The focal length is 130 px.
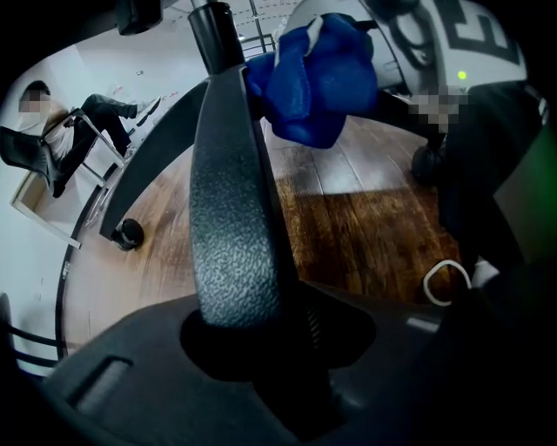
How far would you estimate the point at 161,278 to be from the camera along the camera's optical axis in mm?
167

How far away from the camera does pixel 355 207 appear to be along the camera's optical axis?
168mm

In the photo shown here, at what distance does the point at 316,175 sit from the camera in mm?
210

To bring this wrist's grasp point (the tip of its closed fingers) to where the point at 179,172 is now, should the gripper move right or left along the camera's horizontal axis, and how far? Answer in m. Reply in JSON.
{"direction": "left", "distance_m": 0.284}

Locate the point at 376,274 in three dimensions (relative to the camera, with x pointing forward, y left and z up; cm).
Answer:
(12.1, -11.5, -6.4)

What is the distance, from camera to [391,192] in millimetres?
167

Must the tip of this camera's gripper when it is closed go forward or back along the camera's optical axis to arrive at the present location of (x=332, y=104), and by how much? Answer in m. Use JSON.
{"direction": "back", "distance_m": 0.040}

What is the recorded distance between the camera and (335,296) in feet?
0.270

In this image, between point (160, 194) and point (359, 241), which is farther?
point (160, 194)

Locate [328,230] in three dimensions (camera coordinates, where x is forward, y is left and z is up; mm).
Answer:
(160, -68, -15)

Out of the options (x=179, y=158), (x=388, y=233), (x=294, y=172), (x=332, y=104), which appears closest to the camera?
(x=332, y=104)

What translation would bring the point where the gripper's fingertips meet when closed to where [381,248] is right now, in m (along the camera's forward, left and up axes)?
(0.024, -0.123, 0.017)

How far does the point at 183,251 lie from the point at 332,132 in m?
0.253

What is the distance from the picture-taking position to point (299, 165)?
230mm

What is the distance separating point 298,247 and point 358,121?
0.406 m

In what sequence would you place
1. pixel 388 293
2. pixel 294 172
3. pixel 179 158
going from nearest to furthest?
pixel 388 293 < pixel 294 172 < pixel 179 158

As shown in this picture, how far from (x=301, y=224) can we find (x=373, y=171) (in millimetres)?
170

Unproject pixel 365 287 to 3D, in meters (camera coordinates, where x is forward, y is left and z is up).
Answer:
(0.118, -0.100, -0.075)

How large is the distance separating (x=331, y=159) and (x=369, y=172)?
73 millimetres

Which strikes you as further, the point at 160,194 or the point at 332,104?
the point at 160,194

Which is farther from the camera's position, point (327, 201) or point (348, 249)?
point (327, 201)

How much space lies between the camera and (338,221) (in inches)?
6.41

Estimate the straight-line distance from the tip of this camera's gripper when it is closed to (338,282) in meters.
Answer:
0.067

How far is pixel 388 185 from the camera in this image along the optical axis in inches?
6.85

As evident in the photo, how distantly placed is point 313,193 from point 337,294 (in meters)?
0.144

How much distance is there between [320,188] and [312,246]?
0.310 ft

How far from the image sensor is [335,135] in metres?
0.099
